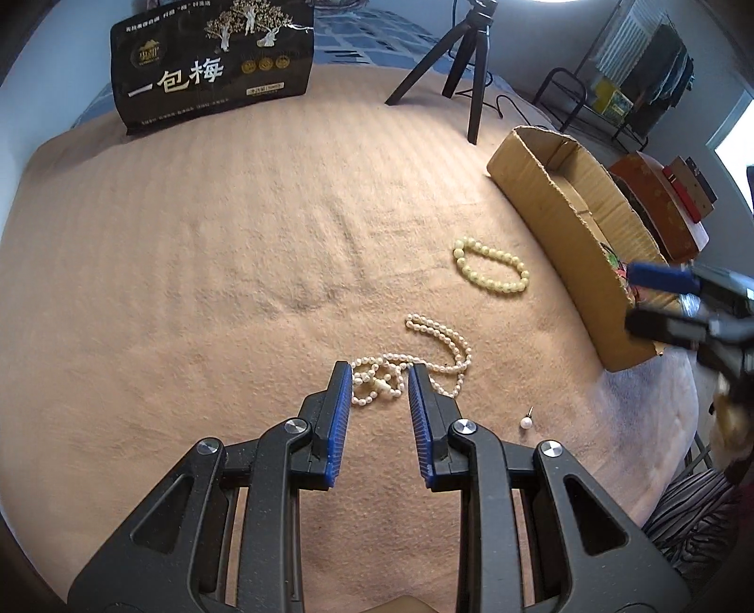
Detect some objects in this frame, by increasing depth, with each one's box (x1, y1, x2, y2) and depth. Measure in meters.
pearl necklace: [351, 314, 472, 406], 0.169 m
brown cardboard box: [487, 127, 665, 372], 0.197 m
pearl necklace: [453, 237, 529, 294], 0.227 m

